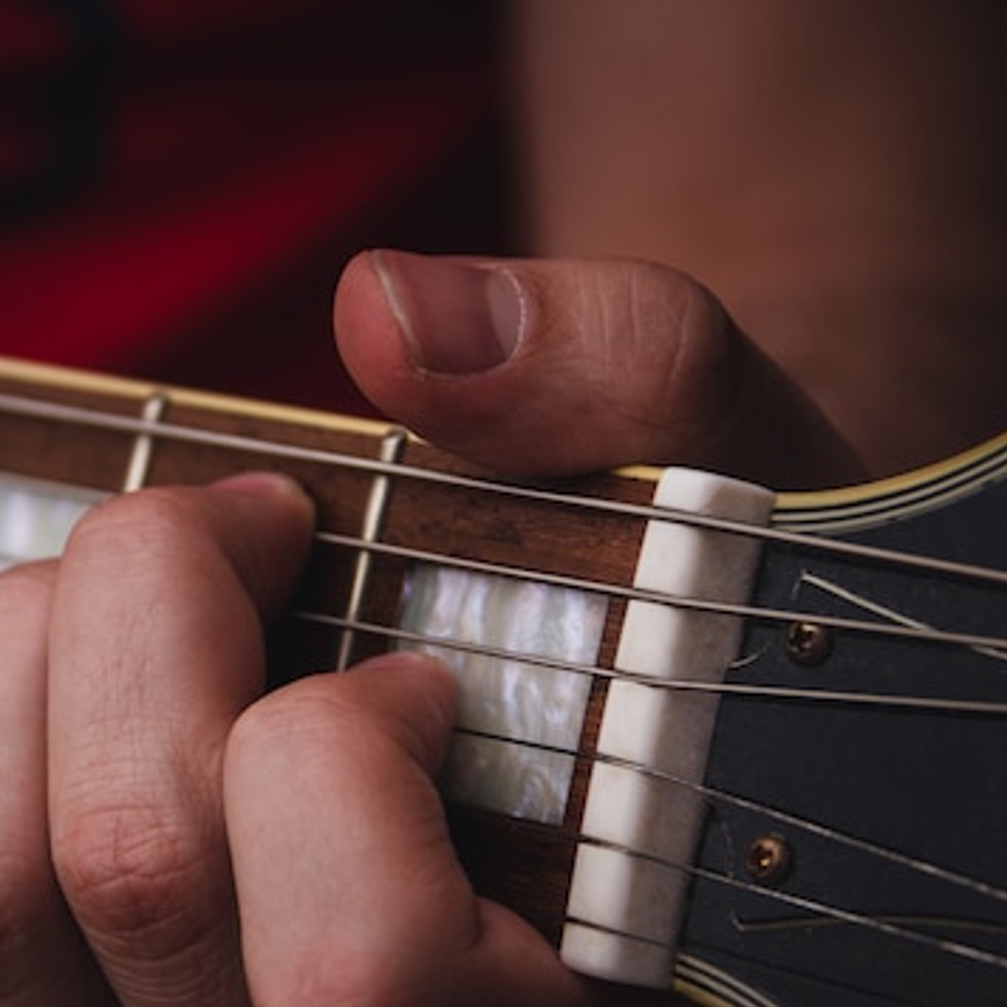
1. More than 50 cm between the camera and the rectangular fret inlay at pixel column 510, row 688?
No
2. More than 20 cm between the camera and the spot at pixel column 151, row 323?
Yes
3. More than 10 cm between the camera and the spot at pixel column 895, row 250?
Yes
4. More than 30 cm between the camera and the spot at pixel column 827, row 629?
No
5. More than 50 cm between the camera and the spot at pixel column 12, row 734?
No
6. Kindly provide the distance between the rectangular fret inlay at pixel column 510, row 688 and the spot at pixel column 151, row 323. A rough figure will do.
13 cm
